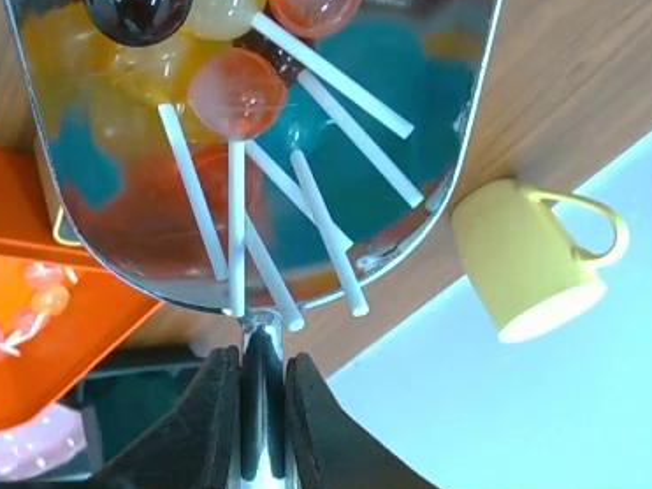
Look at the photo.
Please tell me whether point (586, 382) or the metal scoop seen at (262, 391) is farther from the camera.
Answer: Point (586, 382) is the more distant one.
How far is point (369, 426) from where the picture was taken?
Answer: About 0.748 metres.
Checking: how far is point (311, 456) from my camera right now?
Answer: Approximately 0.084 metres.
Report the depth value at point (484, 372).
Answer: About 0.662 metres from the camera.
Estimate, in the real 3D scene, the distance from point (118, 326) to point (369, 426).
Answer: Roughly 0.431 metres.
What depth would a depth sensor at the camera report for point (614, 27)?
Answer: Somewhere near 0.422 metres.
